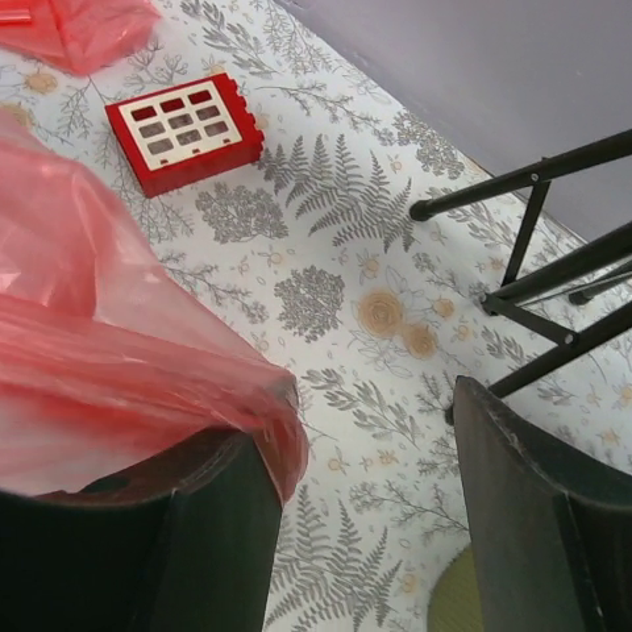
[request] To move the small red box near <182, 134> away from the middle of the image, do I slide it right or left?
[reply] Left.
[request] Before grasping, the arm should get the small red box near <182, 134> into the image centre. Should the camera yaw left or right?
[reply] Left.
